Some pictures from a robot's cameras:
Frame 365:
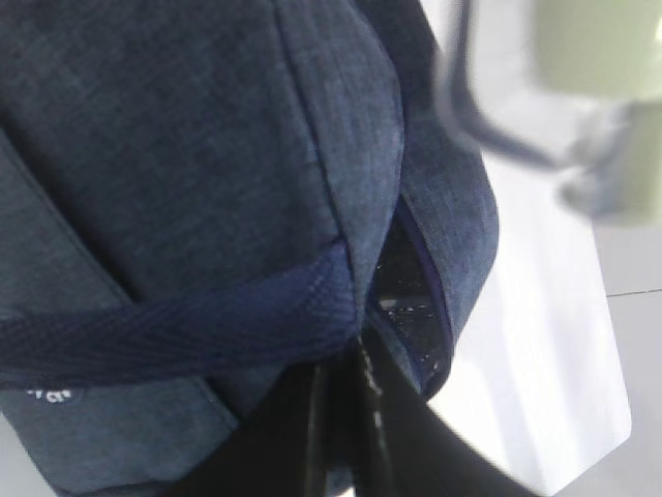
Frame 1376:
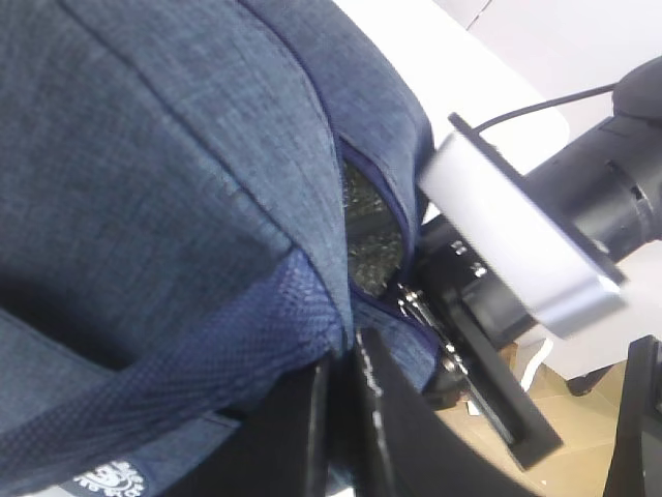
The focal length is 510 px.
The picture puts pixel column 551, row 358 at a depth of 136.2 centimetres.
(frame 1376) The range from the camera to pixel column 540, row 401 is 133.5 centimetres.
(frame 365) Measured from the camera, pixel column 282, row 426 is 8.4 centimetres away.
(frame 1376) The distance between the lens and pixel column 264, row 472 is 7.0 centimetres.
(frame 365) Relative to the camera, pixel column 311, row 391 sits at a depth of 9.6 centimetres.
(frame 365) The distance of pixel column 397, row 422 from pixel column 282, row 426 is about 1.9 centimetres.
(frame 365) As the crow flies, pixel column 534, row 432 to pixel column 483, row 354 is 10.2 centimetres.
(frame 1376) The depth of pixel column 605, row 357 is 127.8 centimetres.
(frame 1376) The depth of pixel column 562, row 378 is 141.3 centimetres.
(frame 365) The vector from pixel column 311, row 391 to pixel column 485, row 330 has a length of 37.7 centimetres.
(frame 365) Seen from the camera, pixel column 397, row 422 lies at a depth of 8.5 centimetres.
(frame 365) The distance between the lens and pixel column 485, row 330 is 44.3 centimetres.
